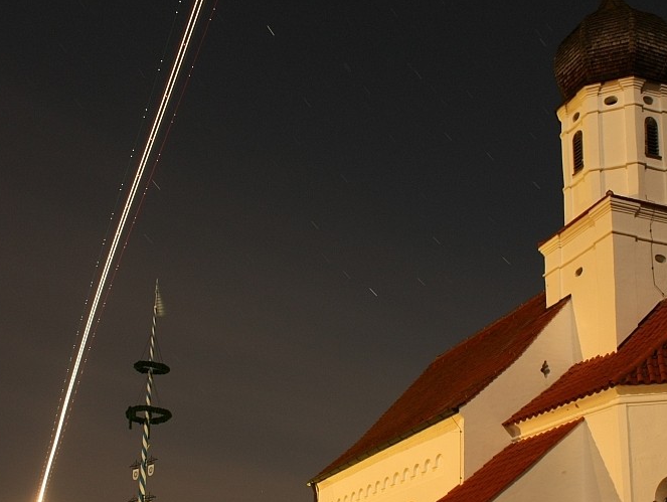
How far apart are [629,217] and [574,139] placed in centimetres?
416

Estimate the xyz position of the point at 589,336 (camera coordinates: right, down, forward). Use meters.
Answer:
(6.99, 2.34, 27.82)

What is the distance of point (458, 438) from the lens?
90.1ft

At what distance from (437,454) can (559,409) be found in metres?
5.05

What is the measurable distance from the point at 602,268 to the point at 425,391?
11.2m

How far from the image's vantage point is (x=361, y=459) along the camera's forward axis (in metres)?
35.0

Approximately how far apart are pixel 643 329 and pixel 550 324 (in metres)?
2.90

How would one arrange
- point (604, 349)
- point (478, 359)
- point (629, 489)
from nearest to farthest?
1. point (629, 489)
2. point (604, 349)
3. point (478, 359)

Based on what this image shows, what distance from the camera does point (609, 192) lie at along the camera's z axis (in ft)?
90.2

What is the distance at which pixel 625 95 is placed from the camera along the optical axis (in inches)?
1161

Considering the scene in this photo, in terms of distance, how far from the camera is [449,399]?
29.7 meters

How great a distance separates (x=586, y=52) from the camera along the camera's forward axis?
30.4 m

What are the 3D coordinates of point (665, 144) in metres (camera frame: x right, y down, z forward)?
(9.59, -3.08, 29.21)

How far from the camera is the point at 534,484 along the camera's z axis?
2354 cm

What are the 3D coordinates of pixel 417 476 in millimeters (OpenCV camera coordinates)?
(2477, 6677, 30368)

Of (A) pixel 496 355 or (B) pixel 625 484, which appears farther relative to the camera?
(A) pixel 496 355

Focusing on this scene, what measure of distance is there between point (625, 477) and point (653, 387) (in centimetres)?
208

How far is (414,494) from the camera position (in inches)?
1184

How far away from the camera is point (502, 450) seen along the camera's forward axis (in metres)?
27.2

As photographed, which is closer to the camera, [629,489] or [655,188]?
[629,489]

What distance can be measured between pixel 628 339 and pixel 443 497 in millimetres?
6338

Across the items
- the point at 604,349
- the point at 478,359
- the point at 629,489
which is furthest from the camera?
the point at 478,359
